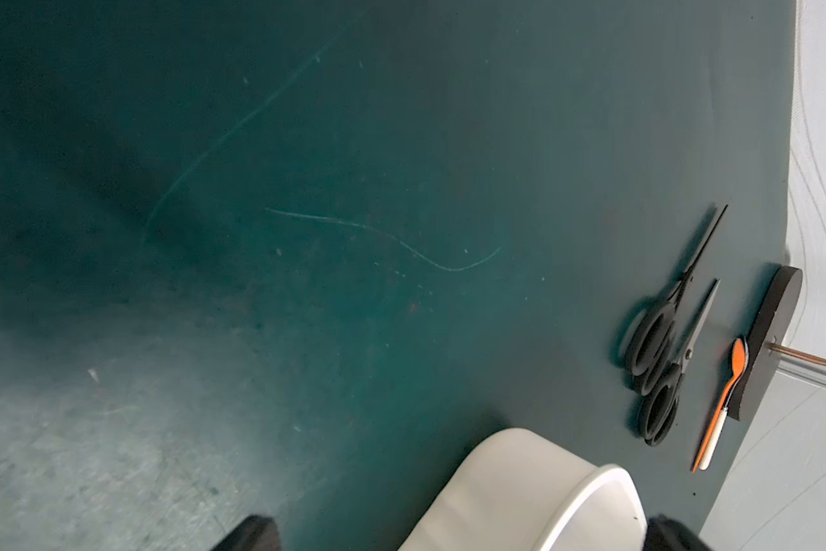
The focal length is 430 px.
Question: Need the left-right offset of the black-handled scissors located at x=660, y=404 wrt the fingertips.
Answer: 18.3 centimeters to the right to line up with the black-handled scissors located at x=660, y=404.

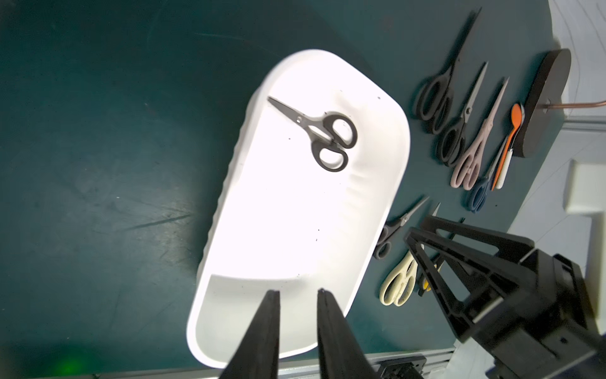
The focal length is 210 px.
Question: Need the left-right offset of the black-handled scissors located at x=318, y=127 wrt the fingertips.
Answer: 1.9 centimeters to the right to line up with the black-handled scissors located at x=318, y=127.

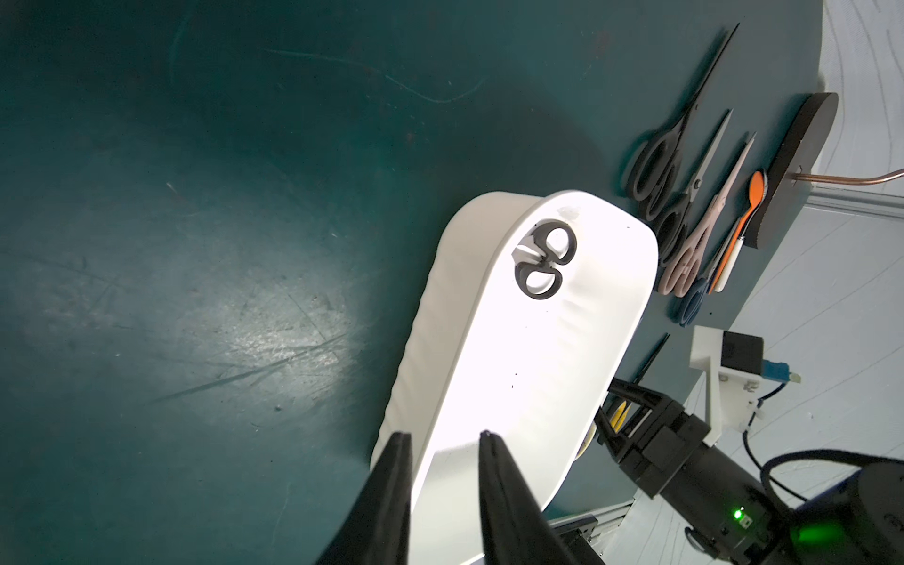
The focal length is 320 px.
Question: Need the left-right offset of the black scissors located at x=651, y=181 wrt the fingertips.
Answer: 18.1 centimeters to the right to line up with the black scissors located at x=651, y=181.

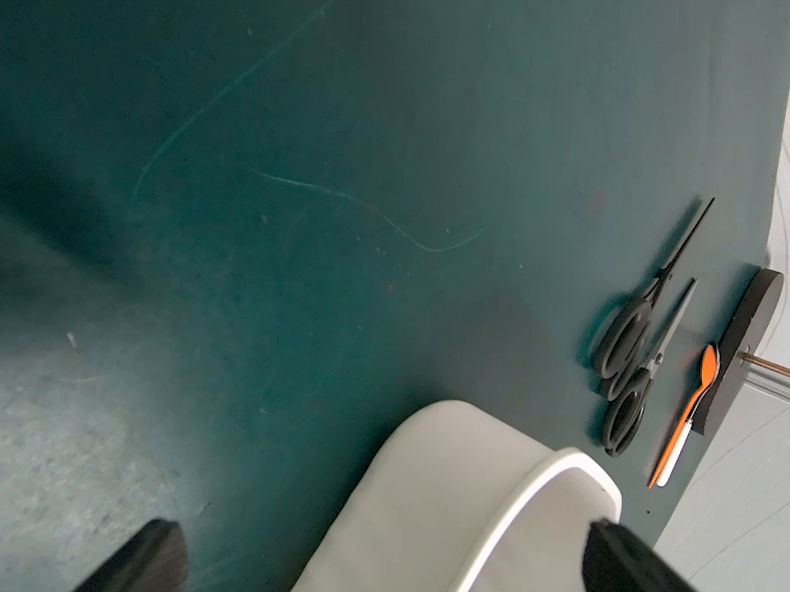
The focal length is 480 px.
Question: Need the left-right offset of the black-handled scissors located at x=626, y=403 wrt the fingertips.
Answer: 20.4 centimeters to the right to line up with the black-handled scissors located at x=626, y=403.

